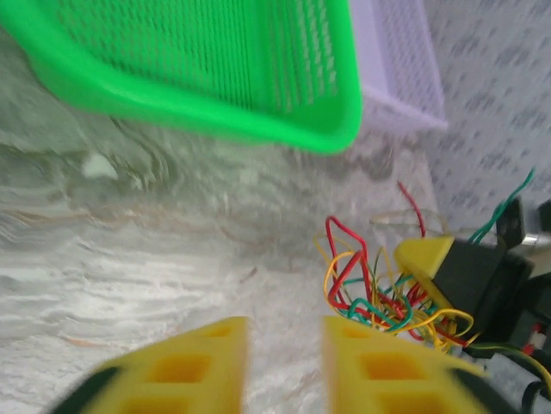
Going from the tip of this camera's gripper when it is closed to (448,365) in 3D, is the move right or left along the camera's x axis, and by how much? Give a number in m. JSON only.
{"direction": "right", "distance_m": 0.031}

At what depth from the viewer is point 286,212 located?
0.349 m

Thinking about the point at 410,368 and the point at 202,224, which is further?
the point at 202,224

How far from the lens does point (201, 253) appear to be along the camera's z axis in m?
0.271

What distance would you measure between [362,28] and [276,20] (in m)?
0.267

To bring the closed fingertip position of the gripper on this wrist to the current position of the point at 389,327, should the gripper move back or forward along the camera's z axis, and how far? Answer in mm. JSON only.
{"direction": "forward", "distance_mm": 131}

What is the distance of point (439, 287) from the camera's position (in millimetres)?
232

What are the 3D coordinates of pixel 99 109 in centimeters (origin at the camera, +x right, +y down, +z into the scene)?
(-11.8, -6.4, 21.9)

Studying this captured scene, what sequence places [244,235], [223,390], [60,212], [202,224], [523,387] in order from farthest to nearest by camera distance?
[523,387] > [244,235] > [202,224] > [60,212] > [223,390]

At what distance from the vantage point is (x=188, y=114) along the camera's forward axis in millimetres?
174

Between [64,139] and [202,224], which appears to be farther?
[202,224]

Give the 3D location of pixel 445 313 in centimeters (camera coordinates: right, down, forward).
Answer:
(11.5, 7.3, 23.2)

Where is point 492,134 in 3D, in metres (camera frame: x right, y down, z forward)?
(0.396, -0.135, 0.623)

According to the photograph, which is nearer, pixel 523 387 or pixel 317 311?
pixel 317 311

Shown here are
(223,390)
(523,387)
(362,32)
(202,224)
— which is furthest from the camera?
(523,387)

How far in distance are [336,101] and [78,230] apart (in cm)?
22.6

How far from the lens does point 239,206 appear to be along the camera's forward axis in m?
0.308

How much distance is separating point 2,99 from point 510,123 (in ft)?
2.340

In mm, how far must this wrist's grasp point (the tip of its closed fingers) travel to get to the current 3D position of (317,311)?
272

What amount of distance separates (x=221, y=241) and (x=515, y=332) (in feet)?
0.703

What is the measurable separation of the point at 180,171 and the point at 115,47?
0.333 ft

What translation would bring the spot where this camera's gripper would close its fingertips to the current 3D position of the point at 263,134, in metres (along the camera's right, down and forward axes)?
(-0.011, -0.081, 0.117)

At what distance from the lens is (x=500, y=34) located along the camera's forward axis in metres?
0.605

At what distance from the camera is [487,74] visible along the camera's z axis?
62.3cm

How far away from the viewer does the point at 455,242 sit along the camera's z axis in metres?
0.242

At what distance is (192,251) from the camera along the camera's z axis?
26.6 centimetres

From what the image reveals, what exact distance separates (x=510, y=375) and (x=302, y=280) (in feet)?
1.780
